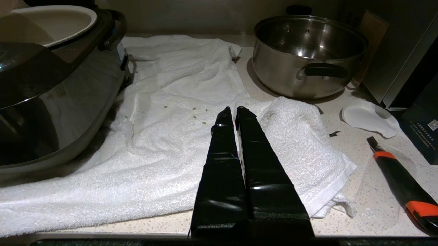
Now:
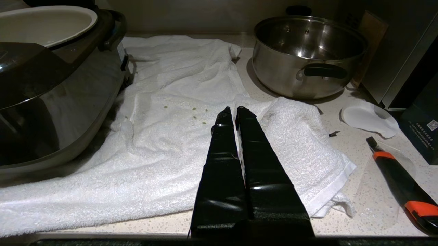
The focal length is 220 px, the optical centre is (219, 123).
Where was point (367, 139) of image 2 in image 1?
[368, 139]
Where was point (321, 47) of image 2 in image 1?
[321, 46]
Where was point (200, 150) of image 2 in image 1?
[200, 150]
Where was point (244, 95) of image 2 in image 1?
[244, 95]
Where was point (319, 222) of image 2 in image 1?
[319, 222]
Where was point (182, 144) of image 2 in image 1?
[182, 144]
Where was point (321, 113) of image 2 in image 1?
[321, 113]
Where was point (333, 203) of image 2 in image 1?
[333, 203]
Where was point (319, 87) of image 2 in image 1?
[319, 87]
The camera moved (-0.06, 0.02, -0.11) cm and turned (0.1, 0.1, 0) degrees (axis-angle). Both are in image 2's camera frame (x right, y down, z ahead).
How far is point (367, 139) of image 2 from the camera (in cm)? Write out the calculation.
Same point in image 1: (368, 139)
Lens distortion: small
With the camera's turn undone = (368, 139) rotated by (-0.1, -0.1, 0) degrees = (367, 139)
Parallax in x = 367 - 367 = 0 px, too small to triangulate
Depth by eye ≈ 42.3 cm
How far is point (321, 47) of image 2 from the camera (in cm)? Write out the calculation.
Same point in image 1: (321, 46)
Lens distortion: small
With the camera's turn undone = (321, 46) rotated by (-0.1, -0.1, 0) degrees = (320, 46)
Parallax in x = 320 - 321 = -1 px, too small to triangulate
Depth by eye ≈ 57.6 cm
